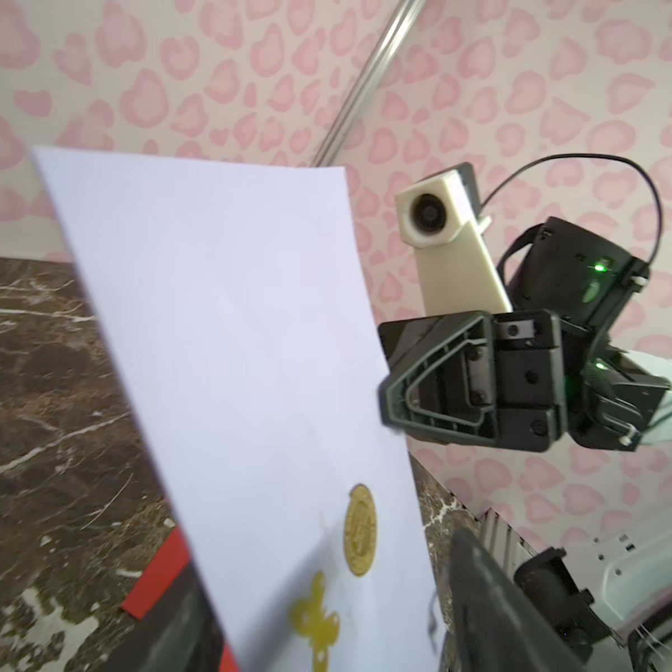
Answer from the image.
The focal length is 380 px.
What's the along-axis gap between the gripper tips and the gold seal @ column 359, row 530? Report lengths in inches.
0.9
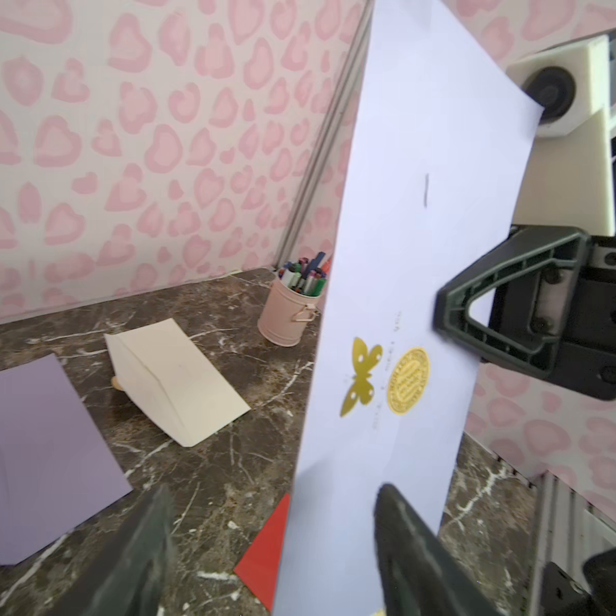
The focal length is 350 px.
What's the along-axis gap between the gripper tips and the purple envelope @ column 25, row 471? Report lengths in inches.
7.4
